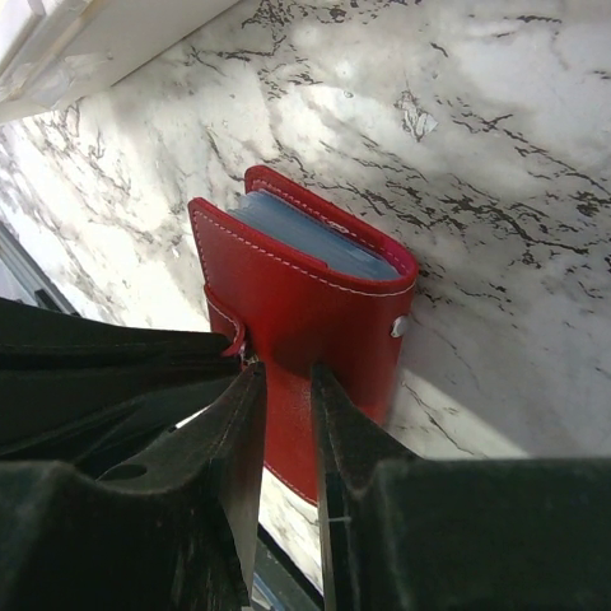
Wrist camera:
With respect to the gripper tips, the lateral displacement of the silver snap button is 0.031 meters right.
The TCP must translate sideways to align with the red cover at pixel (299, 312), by 0.003 meters right.
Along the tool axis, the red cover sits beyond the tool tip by 0.007 meters.
